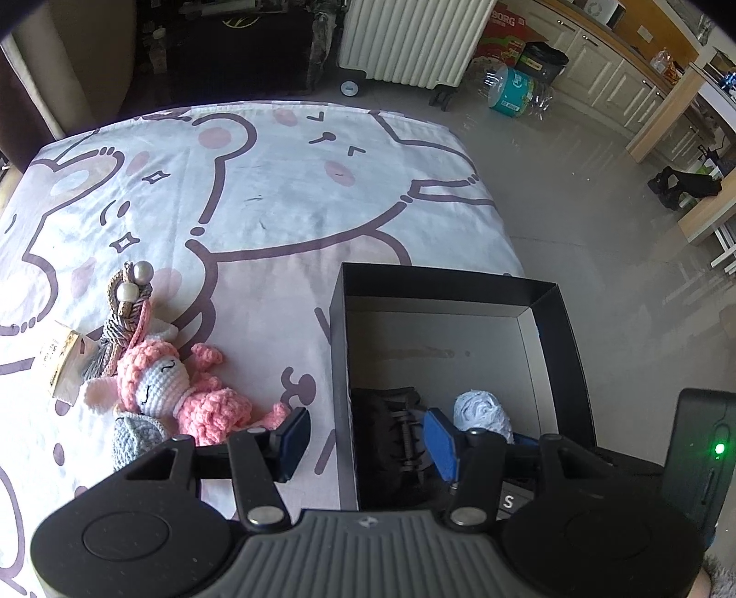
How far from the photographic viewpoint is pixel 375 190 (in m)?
0.364

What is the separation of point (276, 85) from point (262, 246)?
2.075 feet

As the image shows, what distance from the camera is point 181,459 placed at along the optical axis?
3.07 inches

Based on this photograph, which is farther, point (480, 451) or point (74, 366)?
point (74, 366)

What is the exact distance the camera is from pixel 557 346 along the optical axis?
0.270m

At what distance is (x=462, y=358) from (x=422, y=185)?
0.222 meters

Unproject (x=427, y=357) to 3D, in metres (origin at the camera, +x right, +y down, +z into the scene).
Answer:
(0.051, 0.018, 0.291)

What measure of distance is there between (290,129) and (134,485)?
0.445m

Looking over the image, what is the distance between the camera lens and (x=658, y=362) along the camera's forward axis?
63.6cm

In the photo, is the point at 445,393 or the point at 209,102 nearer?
the point at 445,393

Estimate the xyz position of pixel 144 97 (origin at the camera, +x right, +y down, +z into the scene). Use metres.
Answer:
(-0.550, -0.590, 0.555)

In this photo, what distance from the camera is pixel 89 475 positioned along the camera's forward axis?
0.190 meters

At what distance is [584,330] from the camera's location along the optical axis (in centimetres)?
59.7

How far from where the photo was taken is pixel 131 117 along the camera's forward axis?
0.556 m

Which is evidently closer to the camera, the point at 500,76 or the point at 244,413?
the point at 244,413

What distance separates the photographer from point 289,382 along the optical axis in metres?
0.259

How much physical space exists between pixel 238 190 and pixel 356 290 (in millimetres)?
186

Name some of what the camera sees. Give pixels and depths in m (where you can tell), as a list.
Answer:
- teal package (511, 90): 0.796 m
- pink crochet doll (180, 391): 0.202 m
- tiled floor (598, 221): 0.788 m
- paper tag (64, 363)
- pale blue yarn ball (483, 411): 0.217 m
- white radiator (409, 41)
